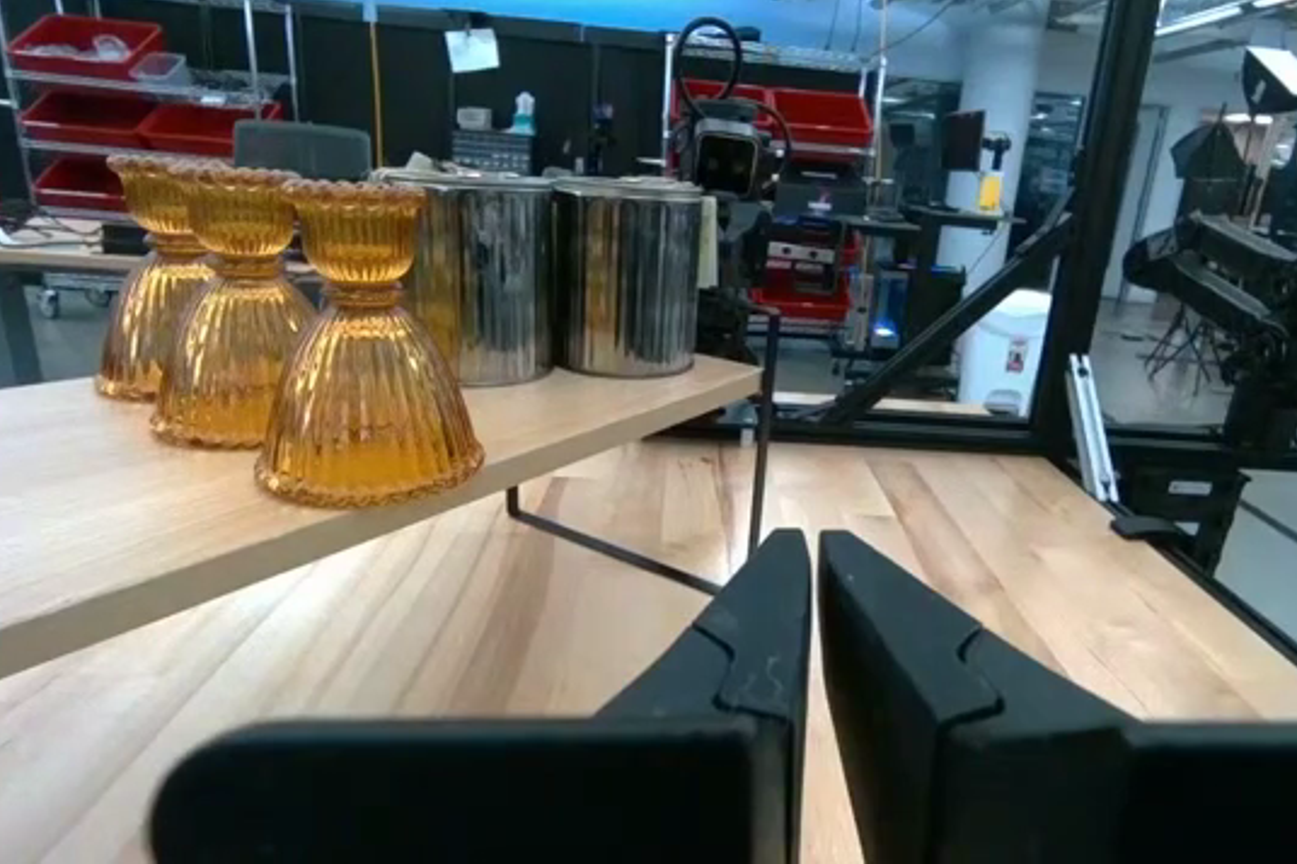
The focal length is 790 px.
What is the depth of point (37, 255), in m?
2.065
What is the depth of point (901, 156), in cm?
376.9
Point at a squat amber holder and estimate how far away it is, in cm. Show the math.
Position in the image: (369, 441)
Edges: (368, 503), (384, 184)
Size in the image = sqrt((384 - 368)^2 + (503 - 184)^2) = 319 px
Real size: about 9.4 cm
Depth = focal length * real size / size in the image = 790 * 9.4 / 319 = 23.3 cm
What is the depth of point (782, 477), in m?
0.680
